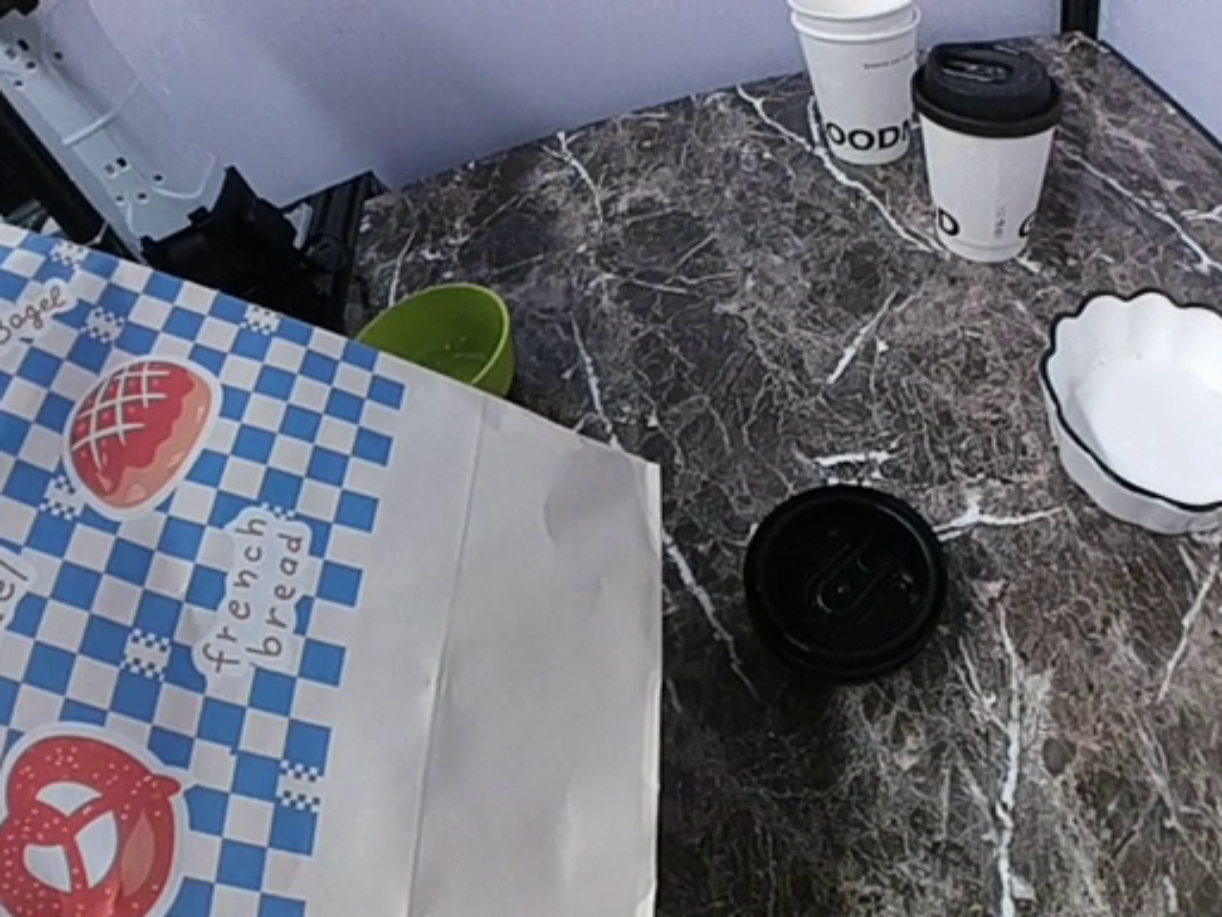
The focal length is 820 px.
Sorting detections by x ascending, would the loose black lid come before or after an object sitting exactly at the image centre? -> after
Say someone nudges the loose black lid straight away from the middle of the picture. Would it slide left or right? -> right
